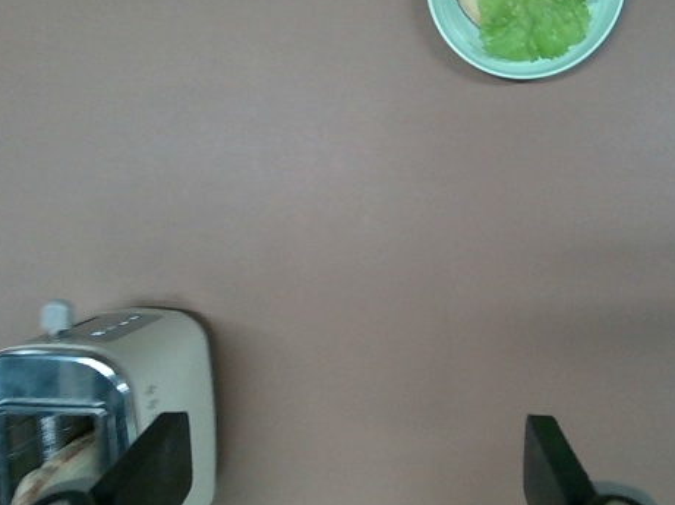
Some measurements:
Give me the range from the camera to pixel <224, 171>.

63.9 centimeters

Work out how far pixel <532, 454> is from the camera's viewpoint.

13.9 centimeters

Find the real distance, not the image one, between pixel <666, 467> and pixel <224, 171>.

58.4 centimeters

